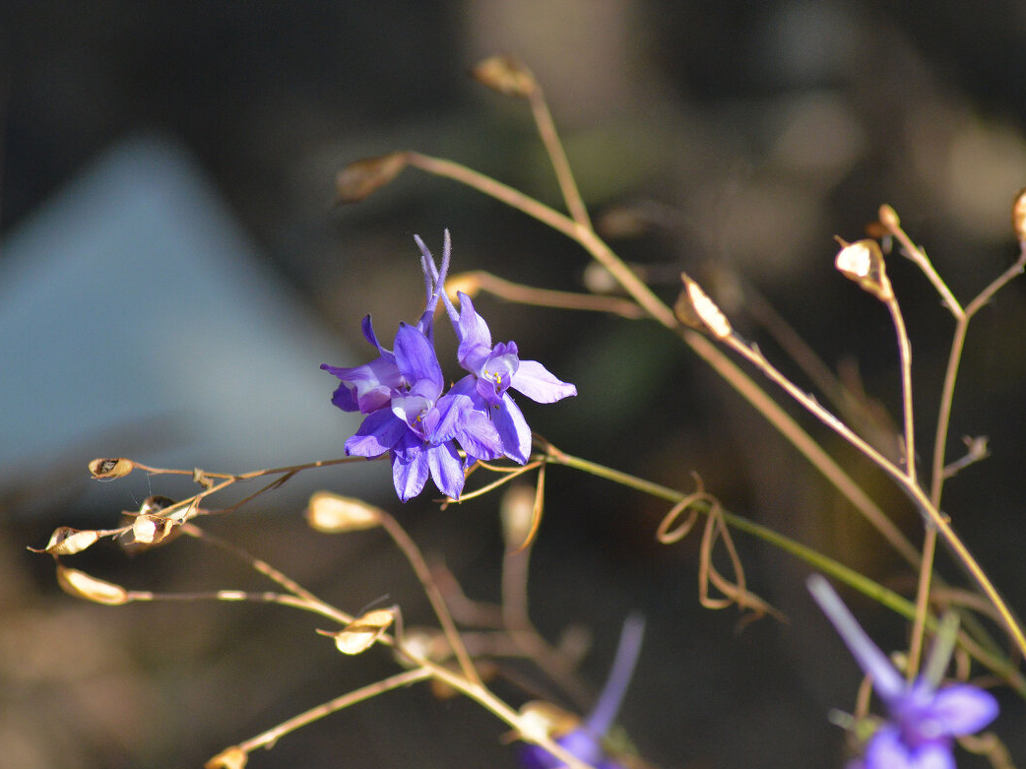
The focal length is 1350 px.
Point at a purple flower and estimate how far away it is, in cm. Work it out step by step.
Pixel: (428, 404)
Edge pixels: (348, 446), (516, 353)
Apparent size = √((516 − 348)² + (446 − 353)²) = 192 px
True size ≈ 1.9 cm
Distance = focal length × true size ÷ apparent size = 1350 × 1.9 ÷ 192 = 13.4 cm
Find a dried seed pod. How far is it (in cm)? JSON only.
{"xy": [341, 513], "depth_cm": 15.0}
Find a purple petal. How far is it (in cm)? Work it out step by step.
Pixel: (859, 642)
Edge pixels: (811, 576), (901, 704)
Apparent size = √((901 − 811)² + (704 − 576)²) = 156 px
True size ≈ 1.8 cm
Distance = focal length × true size ÷ apparent size = 1350 × 1.8 ÷ 156 = 15.6 cm
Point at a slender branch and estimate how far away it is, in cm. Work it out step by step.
Pixel: (688, 337)
Edge pixels: (408, 153), (919, 553)
Apparent size = √((919 − 408)² + (553 − 153)²) = 649 px
True size ≈ 7.8 cm
Distance = focal length × true size ÷ apparent size = 1350 × 7.8 ÷ 649 = 16.2 cm
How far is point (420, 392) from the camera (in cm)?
13.1
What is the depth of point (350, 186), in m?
0.16
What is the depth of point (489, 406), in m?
0.13
